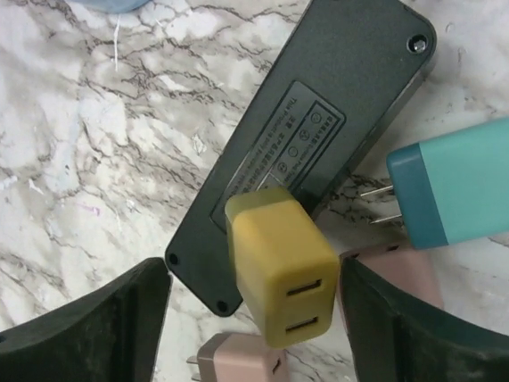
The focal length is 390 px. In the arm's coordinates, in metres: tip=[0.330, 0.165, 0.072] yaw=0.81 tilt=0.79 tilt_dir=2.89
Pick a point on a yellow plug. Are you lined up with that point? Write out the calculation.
Yellow plug: at (284, 268)
Going straight down, the gripper lands at: (253, 265)
Gap right in the picture ≈ 0.022 m
Gap up in the picture ≈ 0.009 m
Picture right, in the arm's axes = (cos(yaw), sin(yaw)) = (cos(0.81), sin(0.81)) = (0.689, 0.724)
Picture up, in the arm's axes = (-sin(yaw), cos(yaw)) = (-0.724, 0.689)
Move = gap right × picture right + gap up × picture up = 0.022 × (0.689, 0.724) + 0.009 × (-0.724, 0.689) = (0.009, 0.022) m
New position = tip + move = (0.330, 0.165) + (0.009, 0.022) = (0.339, 0.187) m
Length of the move = √(0.009² + 0.022²) = 0.024 m
Lined up (within 0.02 m)? 0.024 ≥ 0.02, so no
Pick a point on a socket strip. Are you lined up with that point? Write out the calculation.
Socket strip: at (305, 115)
Going straight down, the gripper lands at: (253, 265)
Gap right in the picture ≈ 0.013 m
Gap up in the picture ≈ 0.056 m
Picture right, in the arm's axes = (cos(yaw), sin(yaw)) = (cos(0.81), sin(0.81)) = (0.689, 0.724)
Picture up, in the arm's axes = (-sin(yaw), cos(yaw)) = (-0.724, 0.689)
Move = gap right × picture right + gap up × picture up = 0.013 × (0.689, 0.724) + 0.056 × (-0.724, 0.689) = (-0.032, 0.048) m
New position = tip + move = (0.330, 0.165) + (-0.032, 0.048) = (0.298, 0.213) m
Length of the move = √((-0.032)² + 0.048²) = 0.058 m
Lined up (within 0.02 m)? 0.058 ≥ 0.02, so no
